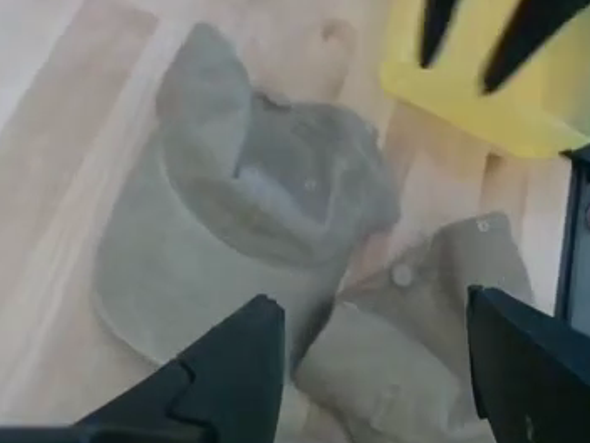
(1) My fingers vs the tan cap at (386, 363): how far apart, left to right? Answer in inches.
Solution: Right 1.1 in.
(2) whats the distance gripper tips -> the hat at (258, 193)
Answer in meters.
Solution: 0.199 m.
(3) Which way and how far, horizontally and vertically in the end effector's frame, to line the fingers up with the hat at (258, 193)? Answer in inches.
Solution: Left 1.8 in, down 1.6 in.
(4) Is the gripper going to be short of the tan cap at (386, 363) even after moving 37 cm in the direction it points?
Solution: No.
